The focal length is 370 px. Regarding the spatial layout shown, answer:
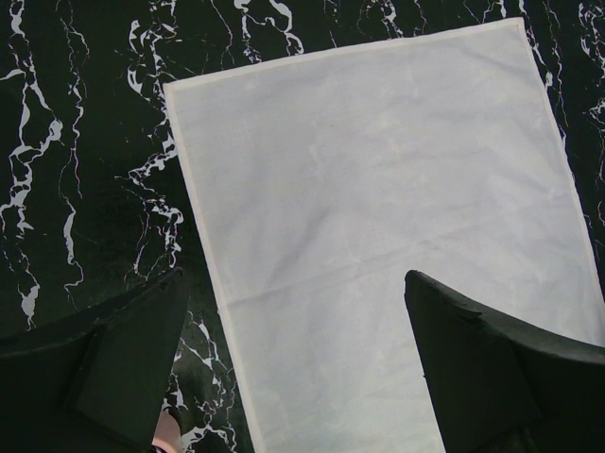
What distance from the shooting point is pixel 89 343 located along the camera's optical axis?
78 mm

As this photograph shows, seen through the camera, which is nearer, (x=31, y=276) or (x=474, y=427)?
(x=474, y=427)

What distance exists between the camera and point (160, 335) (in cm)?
11.7

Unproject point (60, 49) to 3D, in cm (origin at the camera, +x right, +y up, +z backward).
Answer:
(-23.9, 17.7, -35.7)

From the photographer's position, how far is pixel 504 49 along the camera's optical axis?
488 mm

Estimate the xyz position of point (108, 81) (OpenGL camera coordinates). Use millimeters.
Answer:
(-196, 149, -365)

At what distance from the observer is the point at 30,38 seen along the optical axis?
352mm

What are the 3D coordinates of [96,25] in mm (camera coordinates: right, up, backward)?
(-209, 207, -368)

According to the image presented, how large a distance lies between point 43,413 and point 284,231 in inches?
13.03

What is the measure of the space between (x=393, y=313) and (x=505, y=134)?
27.8 cm

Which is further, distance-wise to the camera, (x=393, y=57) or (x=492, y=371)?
(x=393, y=57)

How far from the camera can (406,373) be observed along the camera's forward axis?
0.412m

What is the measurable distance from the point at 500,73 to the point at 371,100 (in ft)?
0.639

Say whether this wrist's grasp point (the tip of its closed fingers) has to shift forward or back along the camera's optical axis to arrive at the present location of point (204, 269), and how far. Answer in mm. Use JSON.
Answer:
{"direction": "forward", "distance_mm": 221}

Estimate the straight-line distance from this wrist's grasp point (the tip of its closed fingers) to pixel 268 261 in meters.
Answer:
0.240

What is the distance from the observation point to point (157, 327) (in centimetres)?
11.4

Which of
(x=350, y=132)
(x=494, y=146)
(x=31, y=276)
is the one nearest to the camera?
(x=31, y=276)

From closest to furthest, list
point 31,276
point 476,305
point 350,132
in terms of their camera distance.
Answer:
point 476,305, point 31,276, point 350,132

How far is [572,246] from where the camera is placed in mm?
484

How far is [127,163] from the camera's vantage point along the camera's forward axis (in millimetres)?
362

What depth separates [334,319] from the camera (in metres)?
0.398

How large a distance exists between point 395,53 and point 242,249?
302 mm

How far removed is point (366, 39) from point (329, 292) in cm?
30.3

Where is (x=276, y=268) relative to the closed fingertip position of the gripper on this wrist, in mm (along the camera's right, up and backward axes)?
(-27, -21, -239)

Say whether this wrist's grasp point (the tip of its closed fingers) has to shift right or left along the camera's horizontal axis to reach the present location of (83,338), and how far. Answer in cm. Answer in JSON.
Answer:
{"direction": "left", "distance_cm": 4.4}

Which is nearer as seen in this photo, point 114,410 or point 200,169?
point 114,410

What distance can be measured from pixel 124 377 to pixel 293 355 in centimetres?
30.7
